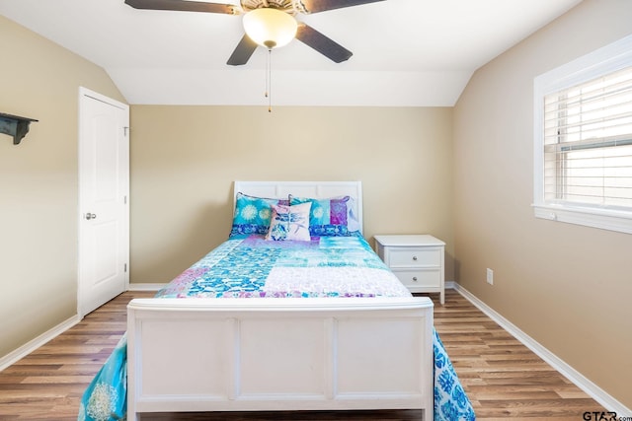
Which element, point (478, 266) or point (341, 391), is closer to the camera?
point (341, 391)

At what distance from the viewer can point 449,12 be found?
2.19 metres

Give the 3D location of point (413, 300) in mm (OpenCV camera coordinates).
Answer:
(462, 427, 1636)

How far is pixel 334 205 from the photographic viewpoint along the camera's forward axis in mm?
3436

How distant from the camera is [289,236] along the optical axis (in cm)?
307

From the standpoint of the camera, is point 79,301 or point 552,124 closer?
point 552,124

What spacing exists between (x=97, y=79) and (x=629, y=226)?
4.13 metres

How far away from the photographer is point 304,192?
378 cm

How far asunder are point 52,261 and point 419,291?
320cm

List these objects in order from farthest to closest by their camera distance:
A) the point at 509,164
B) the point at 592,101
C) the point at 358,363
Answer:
the point at 509,164 → the point at 592,101 → the point at 358,363

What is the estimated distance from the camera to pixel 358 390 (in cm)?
161

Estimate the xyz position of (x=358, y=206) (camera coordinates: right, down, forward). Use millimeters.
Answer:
(469, -43, 3760)

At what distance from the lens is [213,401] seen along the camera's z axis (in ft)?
5.20

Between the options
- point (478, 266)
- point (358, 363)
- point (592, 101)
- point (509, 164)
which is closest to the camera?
point (358, 363)

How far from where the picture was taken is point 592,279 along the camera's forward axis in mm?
1985

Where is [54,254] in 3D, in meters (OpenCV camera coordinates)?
(-2.08, 0.35, 2.75)

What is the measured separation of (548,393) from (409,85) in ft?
9.39

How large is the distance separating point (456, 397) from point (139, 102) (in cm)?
387

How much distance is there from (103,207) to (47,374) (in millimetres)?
1605

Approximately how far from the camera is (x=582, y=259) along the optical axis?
2062 millimetres

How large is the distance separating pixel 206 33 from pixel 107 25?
670mm

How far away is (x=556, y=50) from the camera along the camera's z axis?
2.26 meters
